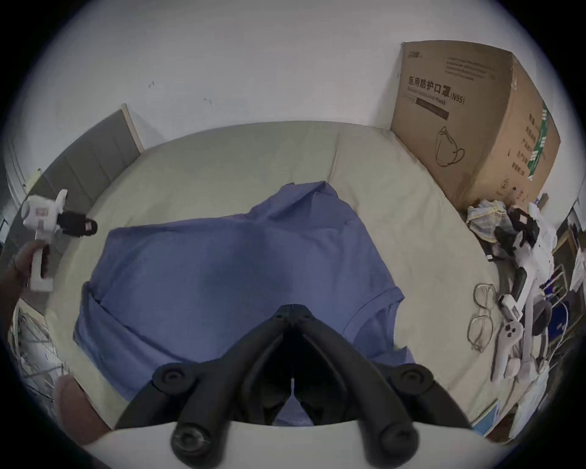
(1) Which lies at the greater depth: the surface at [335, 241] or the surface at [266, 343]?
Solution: I'd go with the surface at [335, 241].
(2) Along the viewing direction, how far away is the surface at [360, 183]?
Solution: Roughly 38cm.
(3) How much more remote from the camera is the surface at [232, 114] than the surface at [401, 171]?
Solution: Approximately 27cm.
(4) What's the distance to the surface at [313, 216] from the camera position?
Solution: Depth: 29cm.
